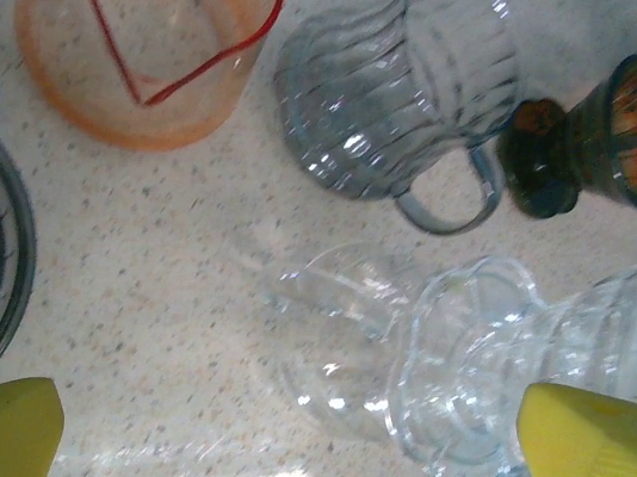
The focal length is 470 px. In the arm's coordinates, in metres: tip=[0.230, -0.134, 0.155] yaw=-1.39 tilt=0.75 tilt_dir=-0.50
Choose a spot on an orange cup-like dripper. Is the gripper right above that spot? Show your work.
Orange cup-like dripper: pixel (150, 45)
Spot straight below the gripper: (136, 330)
Offset right in the image: about 0.002 m
Offset up in the image: about 0.140 m
Image right, in the arm's axes = (cos(yaw), sin(yaw)) = (cos(-1.39), sin(-1.39)) = (0.180, -0.984)
Image up, in the arm's axes = (-sin(yaw), cos(yaw)) = (0.984, 0.180)
Move = offset right * image right + offset up * image up = 0.002 * (0.180, -0.984) + 0.140 * (0.984, 0.180) = (0.138, 0.023) m
Target = tip + move = (0.230, -0.134) + (0.138, 0.023) = (0.368, -0.111) m
Distance to move = sqrt(0.138^2 + 0.023^2) = 0.140 m
Lined up (within 0.02 m)? 0.140 >= 0.02, so no
